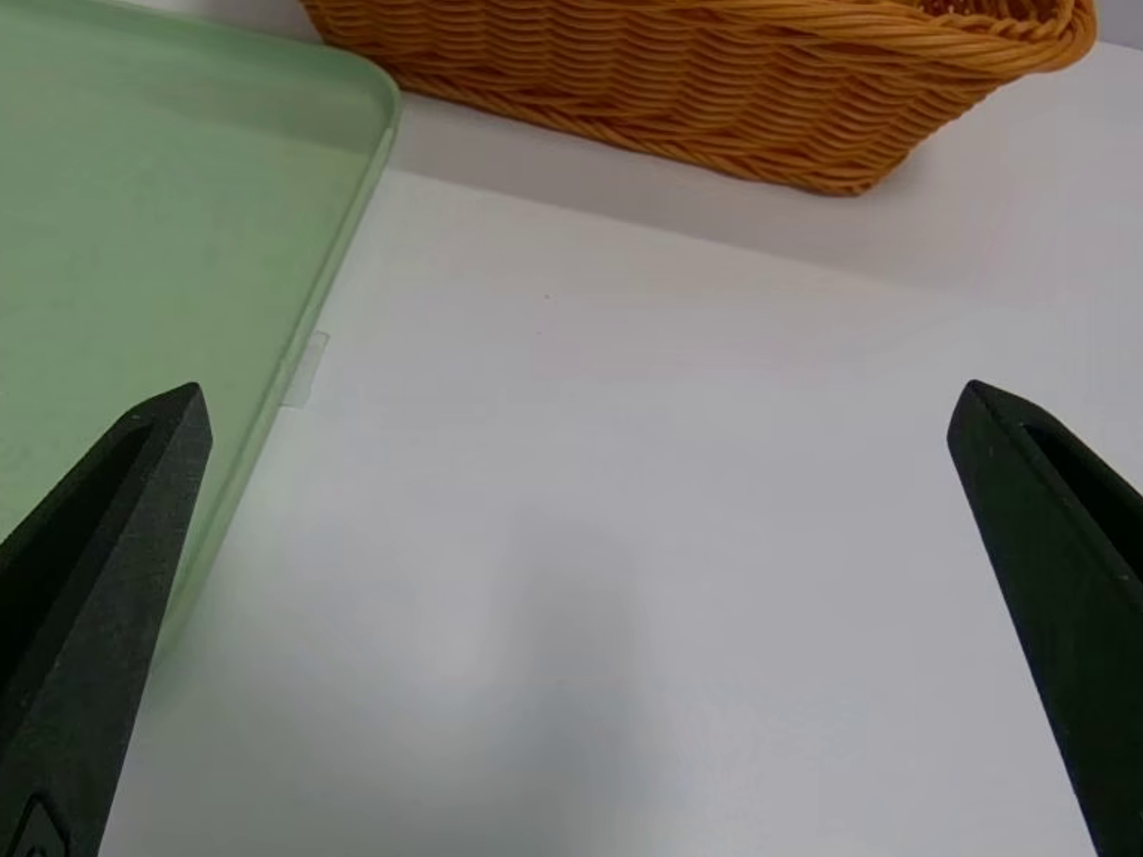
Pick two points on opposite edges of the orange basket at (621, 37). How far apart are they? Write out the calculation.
Real span ≈ 24.2 cm
Edges: (362, 53), (1084, 53)
Span in pixels = 1084 - 362 = 722 px
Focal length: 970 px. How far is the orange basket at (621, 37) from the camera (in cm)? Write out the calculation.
Distance = focal length * real span / span in pixels = 970 * 24.2 / 722 = 32.5 cm
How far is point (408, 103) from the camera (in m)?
0.376
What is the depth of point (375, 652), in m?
0.245
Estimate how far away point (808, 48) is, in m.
0.299
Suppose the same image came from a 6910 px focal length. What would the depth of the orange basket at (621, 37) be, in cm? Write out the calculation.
Distance = focal length * real span / span in pixels = 6910 * 24.2 / 722 = 231.6 cm
